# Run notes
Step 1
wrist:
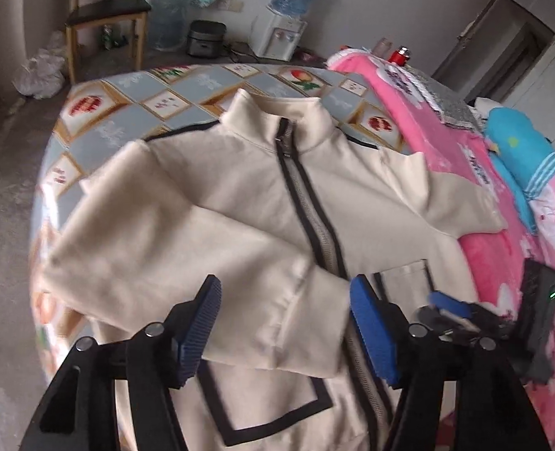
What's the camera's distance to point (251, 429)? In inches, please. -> approx. 6.9 inches
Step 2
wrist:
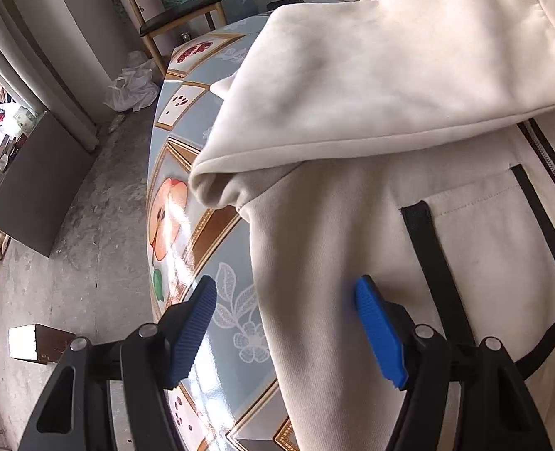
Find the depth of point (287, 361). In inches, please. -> approx. 4.0 inches
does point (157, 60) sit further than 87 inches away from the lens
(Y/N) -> N
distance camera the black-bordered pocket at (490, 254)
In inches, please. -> approx. 4.1 inches
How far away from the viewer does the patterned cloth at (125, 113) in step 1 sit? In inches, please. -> approx. 12.1 inches
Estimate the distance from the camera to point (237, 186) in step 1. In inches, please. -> approx. 11.8 inches
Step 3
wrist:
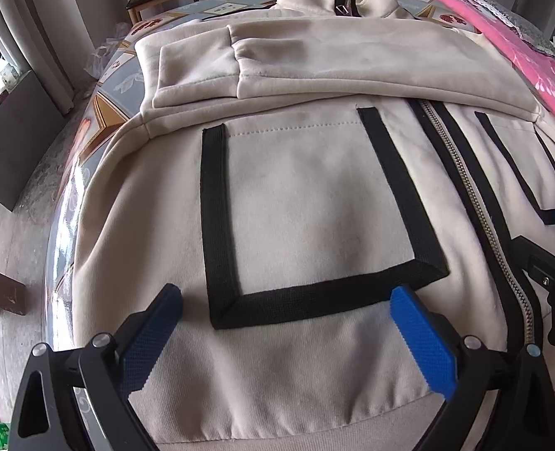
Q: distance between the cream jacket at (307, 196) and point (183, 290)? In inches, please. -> approx. 3.0 inches
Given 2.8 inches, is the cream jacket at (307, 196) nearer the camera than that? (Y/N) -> N
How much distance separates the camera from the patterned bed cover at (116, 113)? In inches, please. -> approx. 7.2 inches
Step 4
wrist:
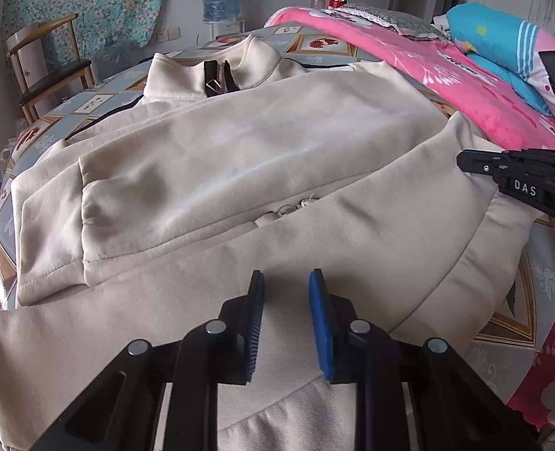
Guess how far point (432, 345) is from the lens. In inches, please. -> approx. 2.5 inches
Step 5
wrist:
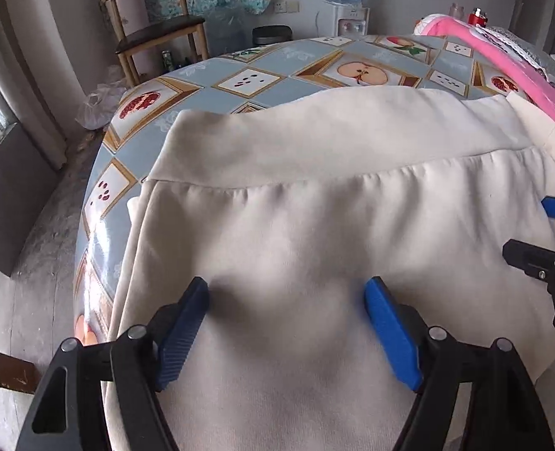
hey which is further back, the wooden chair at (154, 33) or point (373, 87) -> the wooden chair at (154, 33)
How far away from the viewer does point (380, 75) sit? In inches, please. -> approx. 10.5 inches
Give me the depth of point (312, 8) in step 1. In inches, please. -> approx. 54.9 inches
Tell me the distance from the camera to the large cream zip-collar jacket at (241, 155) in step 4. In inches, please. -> approx. 7.4 inches
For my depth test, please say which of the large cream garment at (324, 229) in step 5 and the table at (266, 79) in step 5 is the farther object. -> the table
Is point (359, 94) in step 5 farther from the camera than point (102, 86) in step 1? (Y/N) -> N
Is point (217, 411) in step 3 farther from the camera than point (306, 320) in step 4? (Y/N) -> N
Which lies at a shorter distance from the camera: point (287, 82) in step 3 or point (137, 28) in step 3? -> point (287, 82) in step 3
